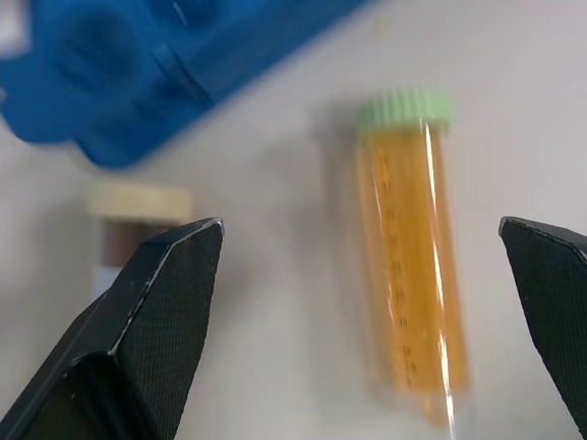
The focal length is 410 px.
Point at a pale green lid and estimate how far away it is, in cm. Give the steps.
Location: (410, 106)
Edges: (359, 111), (451, 107)
Apparent span = √((451 − 359)² + (111 − 107)²) = 92 px
Physical span ≈ 3.2 cm
Distance from the camera = focal length × physical span / apparent span = 410 × 3.2 / 92 = 14.3 cm
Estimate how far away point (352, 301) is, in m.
0.155
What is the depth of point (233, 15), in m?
0.127
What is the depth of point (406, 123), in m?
0.138
